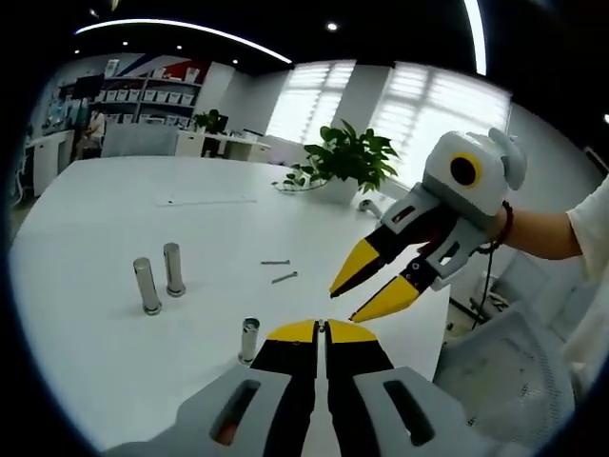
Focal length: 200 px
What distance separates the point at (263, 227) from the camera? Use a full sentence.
From the viewpoint of this photo, the point at (263, 227) is 43.3cm away.

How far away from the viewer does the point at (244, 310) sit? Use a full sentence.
The estimated depth of the point at (244, 310) from the camera is 21.9cm.

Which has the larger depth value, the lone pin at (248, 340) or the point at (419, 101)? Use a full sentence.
In this photo, of the lone pin at (248, 340) and the point at (419, 101), the more distant one is the point at (419, 101).

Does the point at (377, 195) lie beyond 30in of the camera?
yes

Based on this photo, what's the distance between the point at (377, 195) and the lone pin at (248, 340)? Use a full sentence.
A string stretched from the point at (377, 195) to the lone pin at (248, 340) would measure 154.6cm.

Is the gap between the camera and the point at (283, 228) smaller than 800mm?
yes

